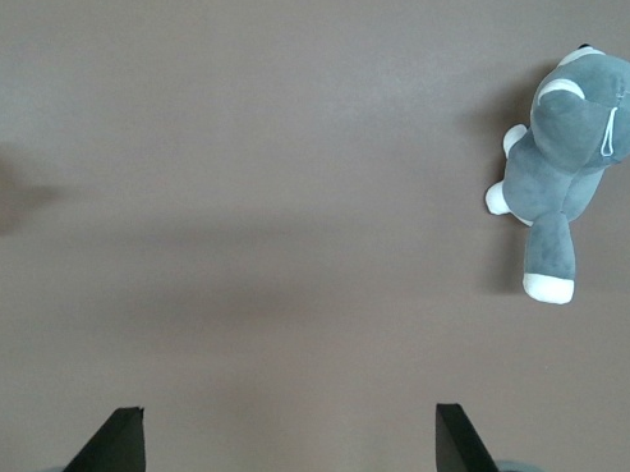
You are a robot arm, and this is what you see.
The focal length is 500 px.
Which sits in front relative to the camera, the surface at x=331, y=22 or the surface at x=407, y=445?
The surface at x=331, y=22.

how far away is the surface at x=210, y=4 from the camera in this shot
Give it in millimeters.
593 mm.

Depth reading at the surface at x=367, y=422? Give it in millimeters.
688 mm.

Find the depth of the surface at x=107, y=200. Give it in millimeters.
643 mm.

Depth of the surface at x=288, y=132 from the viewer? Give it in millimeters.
618 mm.

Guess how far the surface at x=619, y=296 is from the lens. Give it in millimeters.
641 mm.

